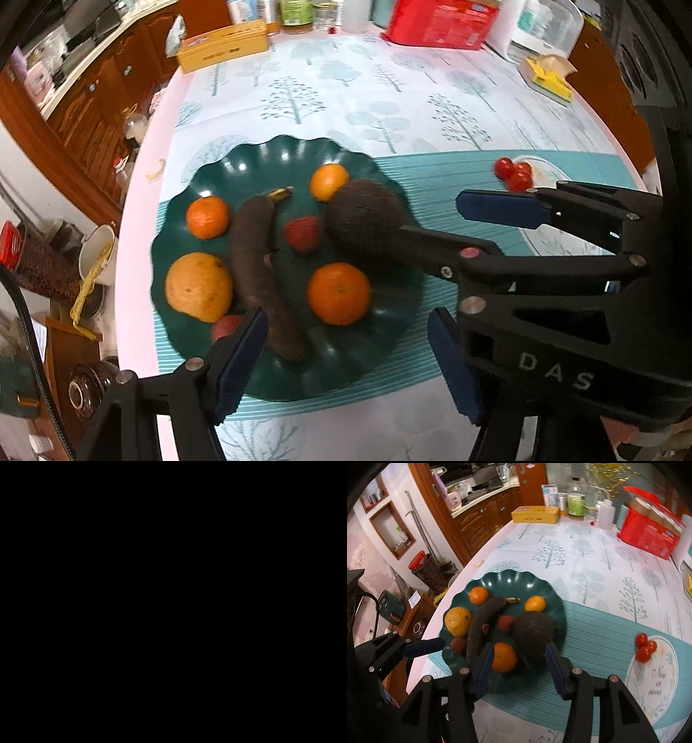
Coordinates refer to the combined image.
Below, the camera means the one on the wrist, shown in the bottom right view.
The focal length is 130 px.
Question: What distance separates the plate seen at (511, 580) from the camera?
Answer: 27 centimeters or so.

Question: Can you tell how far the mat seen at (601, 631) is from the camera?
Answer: I'd say 20 centimeters.

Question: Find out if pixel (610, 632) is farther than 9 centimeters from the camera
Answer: yes

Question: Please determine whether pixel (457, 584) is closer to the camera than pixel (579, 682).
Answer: no

